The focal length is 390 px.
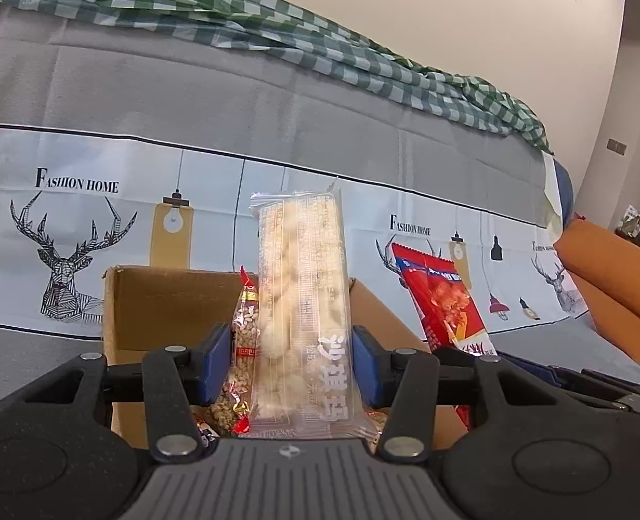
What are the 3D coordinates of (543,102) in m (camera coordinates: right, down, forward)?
(0.872, -0.590, 1.220)

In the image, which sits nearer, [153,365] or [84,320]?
[153,365]

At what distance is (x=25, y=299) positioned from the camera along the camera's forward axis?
15.10 inches

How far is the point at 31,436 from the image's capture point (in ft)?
0.171

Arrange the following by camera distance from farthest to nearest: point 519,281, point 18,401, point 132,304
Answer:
1. point 519,281
2. point 132,304
3. point 18,401

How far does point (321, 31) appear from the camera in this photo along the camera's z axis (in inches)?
24.28

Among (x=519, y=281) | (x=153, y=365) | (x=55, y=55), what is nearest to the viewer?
(x=153, y=365)

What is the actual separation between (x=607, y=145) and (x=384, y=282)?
8.904 feet

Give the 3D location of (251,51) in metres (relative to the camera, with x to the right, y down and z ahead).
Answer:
(-0.104, -0.331, 0.543)

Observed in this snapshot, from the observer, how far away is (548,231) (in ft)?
3.785

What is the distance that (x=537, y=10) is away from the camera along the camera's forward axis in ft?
3.358

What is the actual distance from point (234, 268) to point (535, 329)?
72.0 centimetres

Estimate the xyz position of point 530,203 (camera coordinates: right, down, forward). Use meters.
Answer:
(0.663, -0.168, 1.076)

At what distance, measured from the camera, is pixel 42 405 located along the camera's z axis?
0.202 ft

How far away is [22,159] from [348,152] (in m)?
0.541

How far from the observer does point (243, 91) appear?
55.7 cm

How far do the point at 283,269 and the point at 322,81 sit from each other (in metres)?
0.568

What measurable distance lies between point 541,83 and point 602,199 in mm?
1738

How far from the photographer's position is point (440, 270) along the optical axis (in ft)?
0.836

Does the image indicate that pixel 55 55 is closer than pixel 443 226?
Yes

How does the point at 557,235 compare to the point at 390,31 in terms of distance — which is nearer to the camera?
the point at 390,31

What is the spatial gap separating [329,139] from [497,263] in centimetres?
56.2

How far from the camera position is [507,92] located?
1081 millimetres
